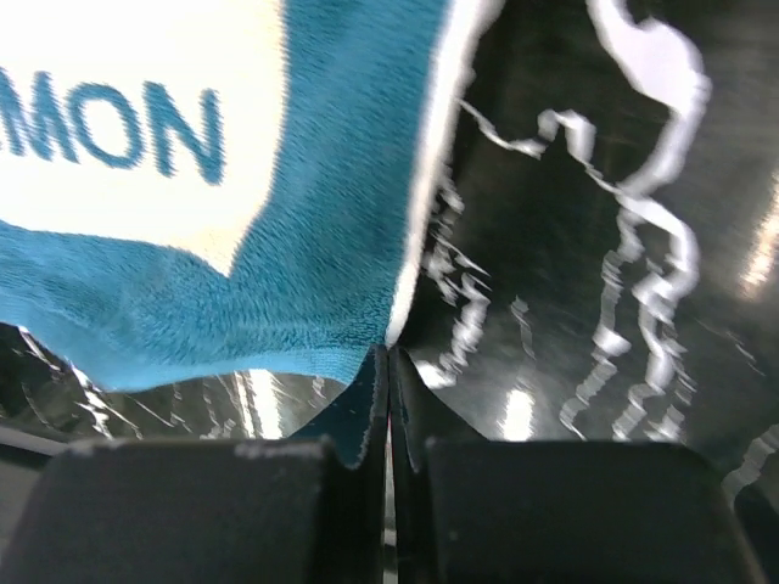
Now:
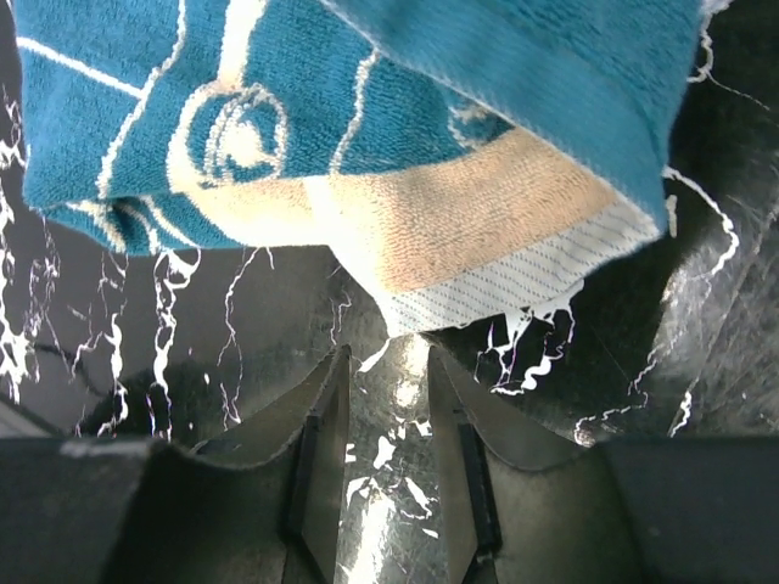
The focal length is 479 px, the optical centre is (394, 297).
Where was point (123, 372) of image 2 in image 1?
out of view
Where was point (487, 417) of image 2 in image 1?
on the gripper
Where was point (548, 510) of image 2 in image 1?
on the gripper
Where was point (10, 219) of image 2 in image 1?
out of view
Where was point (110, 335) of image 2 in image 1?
out of view
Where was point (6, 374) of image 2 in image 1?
out of view
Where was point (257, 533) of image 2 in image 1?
on the gripper
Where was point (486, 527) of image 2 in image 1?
on the gripper
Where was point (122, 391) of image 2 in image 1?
out of view
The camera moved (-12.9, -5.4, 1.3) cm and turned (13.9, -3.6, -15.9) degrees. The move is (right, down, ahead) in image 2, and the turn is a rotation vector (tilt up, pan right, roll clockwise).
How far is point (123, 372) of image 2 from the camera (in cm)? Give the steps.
In image 1: out of view, so can't triangulate
Estimated depth ≈ 24.8 cm
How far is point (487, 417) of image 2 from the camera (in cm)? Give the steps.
In image 1: it moves with the camera, so can't triangulate
Estimated depth ≈ 9.0 cm
